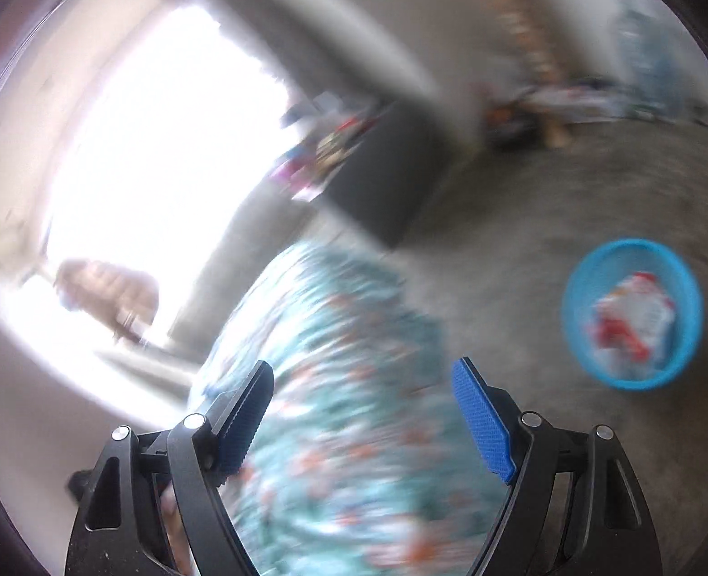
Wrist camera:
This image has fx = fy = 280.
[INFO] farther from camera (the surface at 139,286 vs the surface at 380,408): surface at 139,286
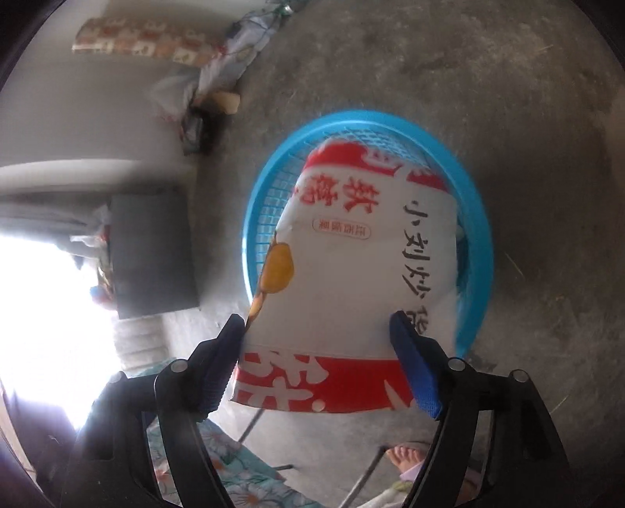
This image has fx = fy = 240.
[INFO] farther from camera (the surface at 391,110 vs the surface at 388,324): surface at 391,110
